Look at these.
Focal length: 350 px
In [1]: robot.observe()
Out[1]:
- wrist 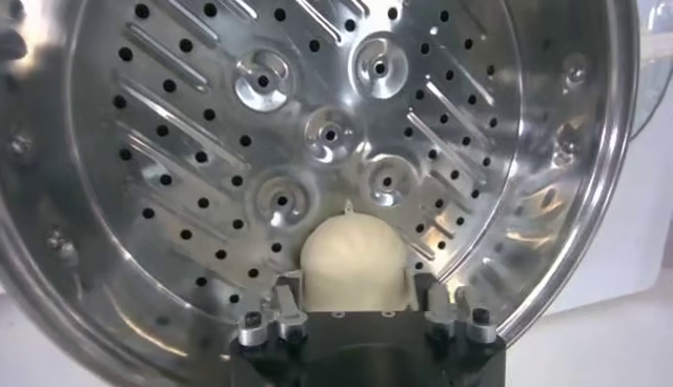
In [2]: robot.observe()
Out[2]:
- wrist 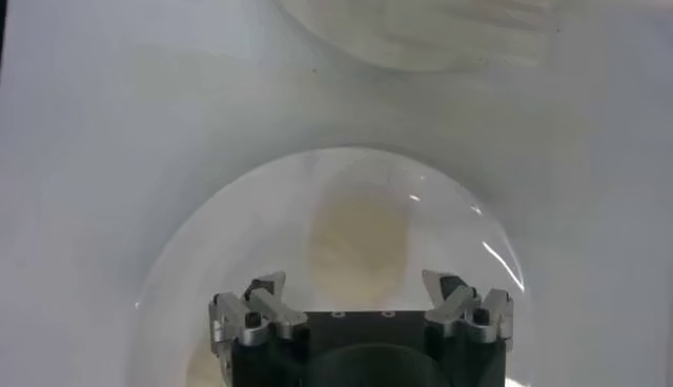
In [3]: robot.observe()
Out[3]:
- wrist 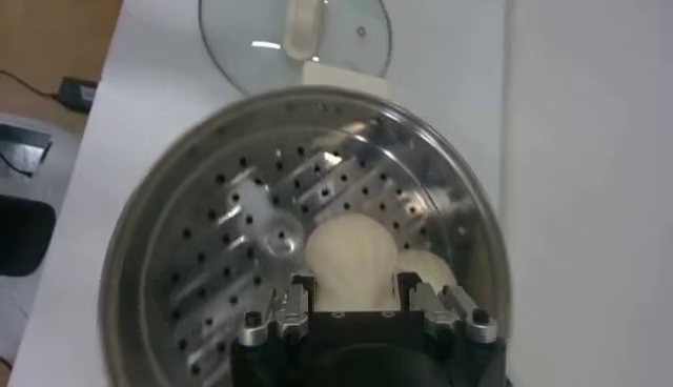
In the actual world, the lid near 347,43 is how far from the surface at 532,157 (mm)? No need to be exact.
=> 347 mm
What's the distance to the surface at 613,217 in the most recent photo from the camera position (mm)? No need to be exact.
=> 426 mm
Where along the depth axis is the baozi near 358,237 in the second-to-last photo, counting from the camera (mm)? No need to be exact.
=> 279 mm
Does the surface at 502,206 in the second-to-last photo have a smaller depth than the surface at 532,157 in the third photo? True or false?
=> True
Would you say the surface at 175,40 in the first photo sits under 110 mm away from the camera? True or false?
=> False
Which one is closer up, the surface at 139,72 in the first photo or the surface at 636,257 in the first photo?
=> The surface at 139,72 in the first photo
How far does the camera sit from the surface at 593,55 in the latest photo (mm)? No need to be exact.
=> 477 mm
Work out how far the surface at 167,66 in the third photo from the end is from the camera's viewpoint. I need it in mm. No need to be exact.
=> 206 mm
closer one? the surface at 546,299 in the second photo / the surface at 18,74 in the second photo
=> The surface at 18,74 in the second photo
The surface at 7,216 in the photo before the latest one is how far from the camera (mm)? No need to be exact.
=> 243 mm
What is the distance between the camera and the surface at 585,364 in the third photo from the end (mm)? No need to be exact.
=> 462 mm
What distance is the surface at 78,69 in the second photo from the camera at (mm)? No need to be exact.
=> 249 mm
